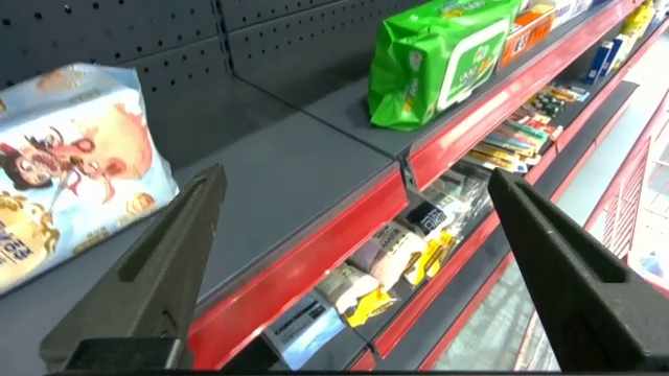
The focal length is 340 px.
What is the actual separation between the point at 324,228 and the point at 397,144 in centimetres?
12.5

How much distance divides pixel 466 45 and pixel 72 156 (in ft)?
1.113

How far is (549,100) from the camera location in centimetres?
121.3

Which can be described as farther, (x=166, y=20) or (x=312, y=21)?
(x=312, y=21)

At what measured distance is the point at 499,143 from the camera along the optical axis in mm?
1011

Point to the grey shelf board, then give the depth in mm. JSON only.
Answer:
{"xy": [283, 179], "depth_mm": 321}

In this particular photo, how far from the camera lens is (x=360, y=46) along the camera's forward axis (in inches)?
22.45

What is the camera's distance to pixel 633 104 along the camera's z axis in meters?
2.160

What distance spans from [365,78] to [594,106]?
1.188 meters

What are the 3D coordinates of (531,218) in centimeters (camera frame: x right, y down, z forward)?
(5.8, 0.7, 10.1)

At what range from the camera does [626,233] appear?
0.600 m

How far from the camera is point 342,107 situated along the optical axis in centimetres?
41.5

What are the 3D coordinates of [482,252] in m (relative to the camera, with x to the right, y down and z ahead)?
(0.527, 0.205, 1.216)

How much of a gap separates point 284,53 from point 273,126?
22.8cm

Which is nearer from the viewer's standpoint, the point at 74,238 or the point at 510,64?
the point at 74,238

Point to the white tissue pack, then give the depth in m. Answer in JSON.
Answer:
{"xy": [63, 166], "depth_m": 0.229}

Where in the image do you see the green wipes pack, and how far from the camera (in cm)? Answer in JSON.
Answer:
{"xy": [444, 52], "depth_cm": 30.9}

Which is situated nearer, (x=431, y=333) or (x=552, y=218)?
(x=552, y=218)

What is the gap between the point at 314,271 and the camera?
0.283 meters

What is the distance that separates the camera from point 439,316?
3.453ft
